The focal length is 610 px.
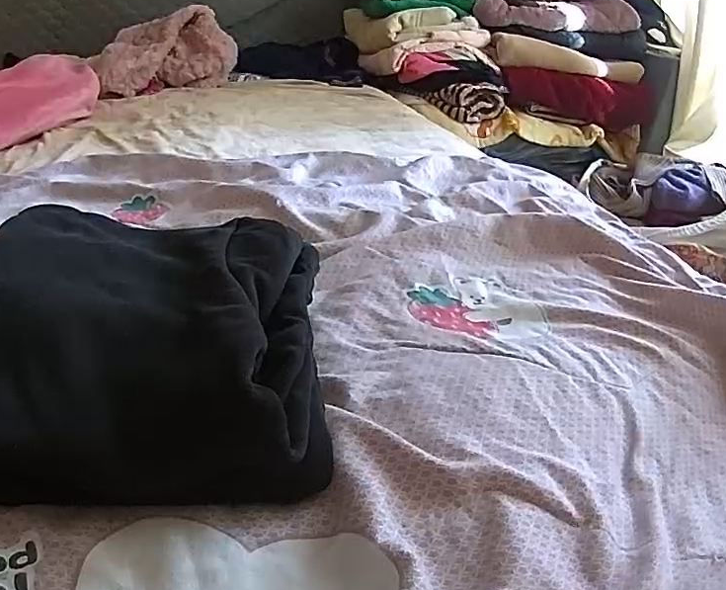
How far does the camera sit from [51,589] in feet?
0.551

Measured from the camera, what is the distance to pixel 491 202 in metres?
0.608

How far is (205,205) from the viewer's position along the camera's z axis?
0.524 m

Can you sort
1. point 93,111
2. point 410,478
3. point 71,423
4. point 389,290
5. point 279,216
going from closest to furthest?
point 71,423
point 410,478
point 389,290
point 279,216
point 93,111

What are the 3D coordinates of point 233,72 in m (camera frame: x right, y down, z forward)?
(-0.377, -0.732, 1.846)

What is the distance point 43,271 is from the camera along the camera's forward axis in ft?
0.878

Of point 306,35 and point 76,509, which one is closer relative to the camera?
point 76,509

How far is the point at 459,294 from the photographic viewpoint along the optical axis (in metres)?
0.419

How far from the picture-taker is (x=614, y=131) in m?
1.763

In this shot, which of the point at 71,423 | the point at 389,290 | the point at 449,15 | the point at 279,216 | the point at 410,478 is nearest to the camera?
the point at 71,423

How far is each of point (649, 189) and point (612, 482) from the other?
1391 mm

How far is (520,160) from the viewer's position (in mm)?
1715

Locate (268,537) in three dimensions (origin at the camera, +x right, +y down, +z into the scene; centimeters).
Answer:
(-3.3, 8.8, 20.6)

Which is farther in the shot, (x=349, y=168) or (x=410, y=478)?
(x=349, y=168)

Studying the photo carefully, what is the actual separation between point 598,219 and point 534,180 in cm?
11.3

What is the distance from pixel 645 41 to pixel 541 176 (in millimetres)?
1429

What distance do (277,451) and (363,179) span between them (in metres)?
0.528

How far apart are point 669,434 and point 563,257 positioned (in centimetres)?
22.4

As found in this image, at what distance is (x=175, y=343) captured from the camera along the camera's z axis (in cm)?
23.2

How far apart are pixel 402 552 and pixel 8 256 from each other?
0.241 meters

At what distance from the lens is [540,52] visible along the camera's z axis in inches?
65.71

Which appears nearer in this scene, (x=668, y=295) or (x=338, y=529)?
(x=338, y=529)

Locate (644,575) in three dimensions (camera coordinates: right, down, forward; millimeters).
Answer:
(115, 98, 199)
